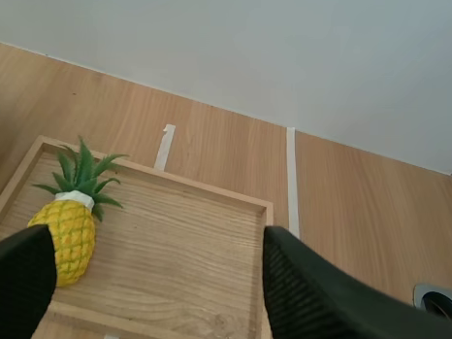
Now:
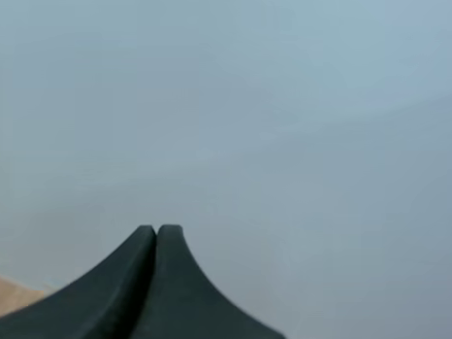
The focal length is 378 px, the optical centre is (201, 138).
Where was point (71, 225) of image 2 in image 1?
out of view
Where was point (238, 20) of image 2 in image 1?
out of view
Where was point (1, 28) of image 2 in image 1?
out of view
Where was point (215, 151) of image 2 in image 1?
out of view
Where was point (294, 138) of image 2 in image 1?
out of view
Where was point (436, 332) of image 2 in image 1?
[400, 34]
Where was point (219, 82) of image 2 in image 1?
out of view
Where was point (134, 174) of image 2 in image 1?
out of view
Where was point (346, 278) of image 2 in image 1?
out of view
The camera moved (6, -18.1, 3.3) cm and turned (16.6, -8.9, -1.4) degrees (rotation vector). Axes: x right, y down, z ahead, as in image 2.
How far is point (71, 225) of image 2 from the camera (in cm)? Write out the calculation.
Same point in image 1: out of view, so can't triangulate
Estimated depth ≈ 42.8 cm
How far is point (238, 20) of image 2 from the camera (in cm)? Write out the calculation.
Same point in image 1: out of view, so can't triangulate
Estimated depth ≈ 26.5 cm
